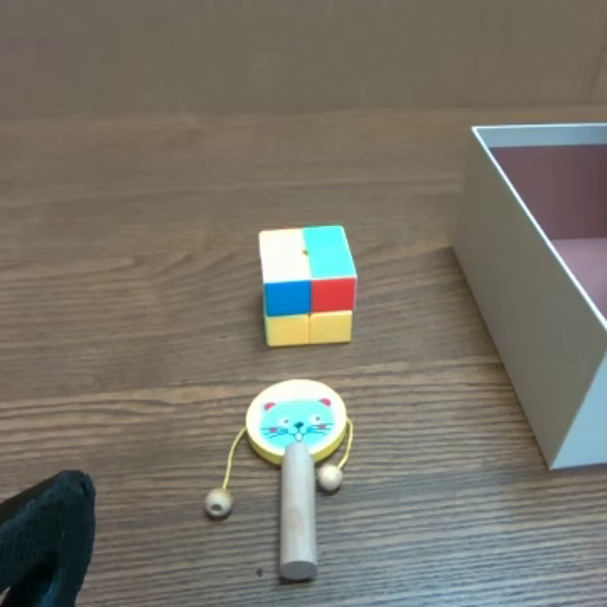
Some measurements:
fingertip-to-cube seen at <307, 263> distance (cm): 21.2
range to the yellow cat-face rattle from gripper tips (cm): 17.6
